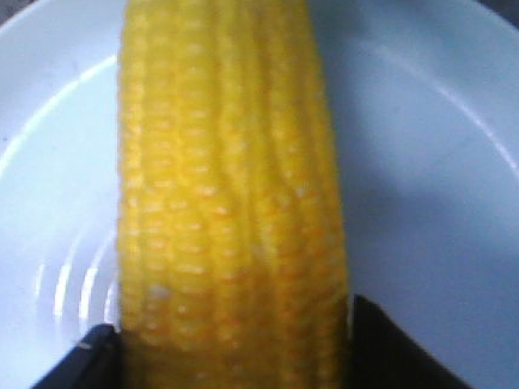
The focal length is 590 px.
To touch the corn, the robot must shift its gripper 0.3 centimeters to the left, 2.6 centimeters up and 0.6 centimeters back.
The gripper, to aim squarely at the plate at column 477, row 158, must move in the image up.
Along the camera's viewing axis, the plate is 13.2 centimeters out.
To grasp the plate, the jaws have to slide right.
